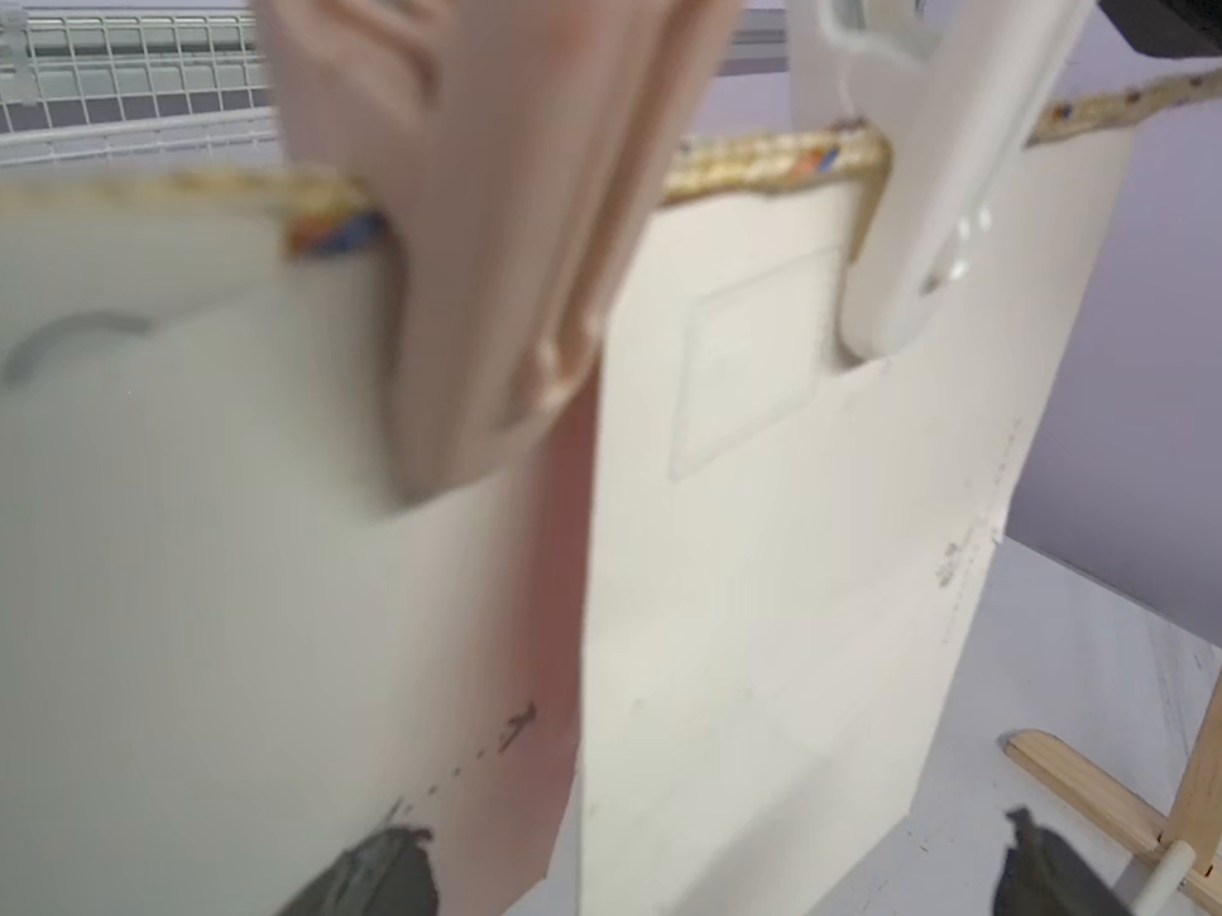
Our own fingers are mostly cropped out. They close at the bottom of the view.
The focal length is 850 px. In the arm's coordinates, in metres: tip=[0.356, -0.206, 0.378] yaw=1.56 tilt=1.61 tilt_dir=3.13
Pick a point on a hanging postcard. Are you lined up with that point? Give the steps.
Hanging postcard: at (785, 503)
Where the gripper would land if it went straight down: (732, 875)
Gap right in the picture ≈ 0.003 m
Gap up in the picture ≈ 0.014 m
Picture right, in the arm's axes = (cos(yaw), sin(yaw)) = (cos(1.56), sin(1.56)) = (0.011, 1.000)
Picture up, in the arm's axes = (-sin(yaw), cos(yaw)) = (-1.000, 0.011)
Move = gap right × picture right + gap up × picture up = 0.003 × (0.011, 1.000) + 0.014 × (-1.000, 0.011) = (-0.014, 0.003) m
Target = tip + move = (0.356, -0.206) + (-0.014, 0.003) = (0.342, -0.203) m
Distance to move = √((-0.014)² + 0.003²) = 0.014 m
Lined up (within 0.02 m)? 0.014 < 0.02, so yes
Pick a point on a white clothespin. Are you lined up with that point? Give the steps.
White clothespin: at (968, 80)
Where the gripper would land if it went straight down: (732, 875)
Gap right in the picture ≈ 0.013 m
Gap up in the picture ≈ 0.008 m
Picture right, in the arm's axes = (cos(yaw), sin(yaw)) = (cos(1.56), sin(1.56)) = (0.011, 1.000)
Picture up, in the arm's axes = (-sin(yaw), cos(yaw)) = (-1.000, 0.011)
Move = gap right × picture right + gap up × picture up = 0.013 × (0.011, 1.000) + 0.008 × (-1.000, 0.011) = (-0.008, 0.013) m
Target = tip + move = (0.356, -0.206) + (-0.008, 0.013) = (0.348, -0.193) m
Distance to move = √((-0.008)² + 0.013²) = 0.015 m
Lined up (within 0.02 m)? 0.015 < 0.02, so yes
